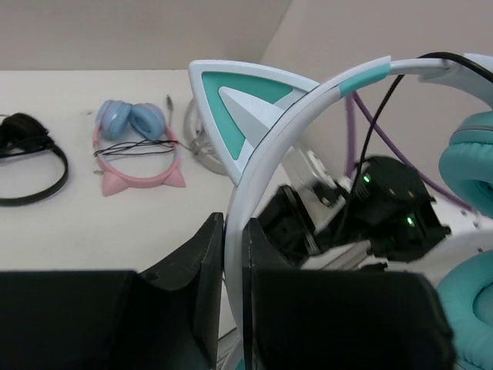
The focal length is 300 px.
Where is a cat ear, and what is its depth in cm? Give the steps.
Position in the image: (239, 104)
Endpoints: (190, 64), (270, 129)
Apparent size = sqrt((270 - 190)^2 + (129 - 64)^2) = 103 px
Physical size ≈ 3.6 cm
Distance from the camera = focal length * physical size / apparent size = 300 * 3.6 / 103 = 10.5 cm
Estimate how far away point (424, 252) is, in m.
0.356
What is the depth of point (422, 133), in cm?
74.2
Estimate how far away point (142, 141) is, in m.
0.687
